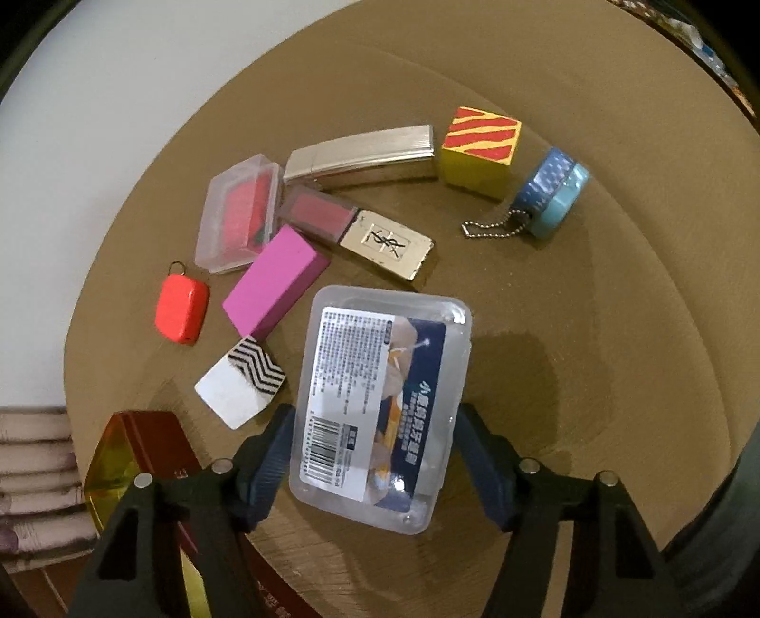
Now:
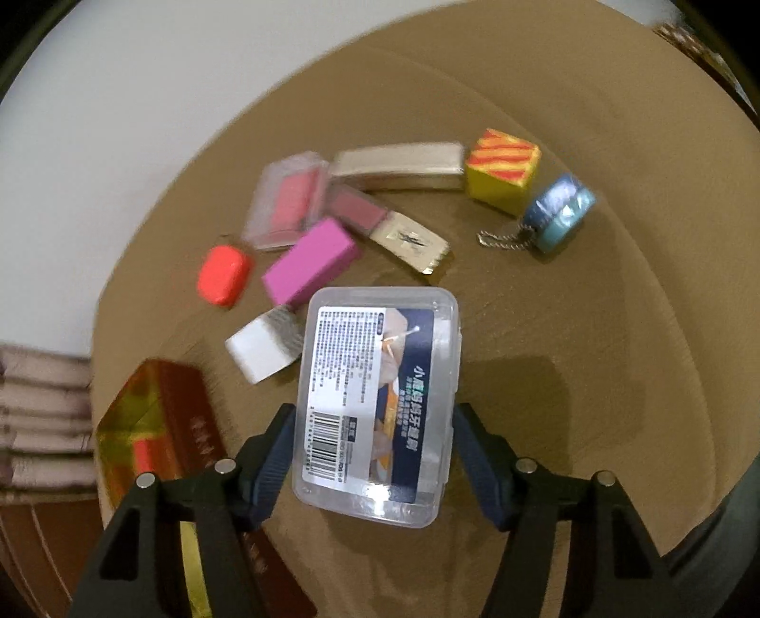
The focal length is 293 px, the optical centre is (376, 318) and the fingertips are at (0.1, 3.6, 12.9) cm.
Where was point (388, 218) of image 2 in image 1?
[359, 220]
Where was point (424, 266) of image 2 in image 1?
[408, 271]
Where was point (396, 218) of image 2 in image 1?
[368, 218]
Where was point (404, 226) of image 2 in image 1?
[378, 226]
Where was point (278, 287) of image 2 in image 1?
[241, 315]
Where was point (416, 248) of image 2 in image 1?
[396, 251]
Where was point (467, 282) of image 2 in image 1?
[458, 281]
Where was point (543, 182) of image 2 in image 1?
[530, 160]
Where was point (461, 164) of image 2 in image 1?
[433, 148]
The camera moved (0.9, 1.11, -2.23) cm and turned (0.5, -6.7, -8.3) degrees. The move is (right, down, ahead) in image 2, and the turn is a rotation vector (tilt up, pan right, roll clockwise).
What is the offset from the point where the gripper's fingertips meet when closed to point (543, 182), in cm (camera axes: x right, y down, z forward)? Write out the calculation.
In image 1: (530, 160)
Lens distortion: large, but it mostly cancels out here
Without the rotation = (530, 160) rotated by (-0.5, 6.7, 8.3) degrees = (599, 179)
Parallax in x = 599 - 543 = 56 px
Pixels from centre = 599 - 376 = 223 px
Depth = (focal length × move right - pixels from centre × move ahead) / parallax = (293 × 0.9 - 223 × (-2.23)) / 56 = (263.7 - (-497.29)) / 56 = 760.99 / 56 = 13.6 cm
Right of the camera ≈ 9.6 cm
Down from the camera ≈ -7.9 cm
Offset = (right, down, depth) - fingertips = (9.6, -7.9, 13.6) - (0.1, 3.6, 12.9) = (9.5, -11.5, 0.7) cm
Is that point where the fingertips would close? no
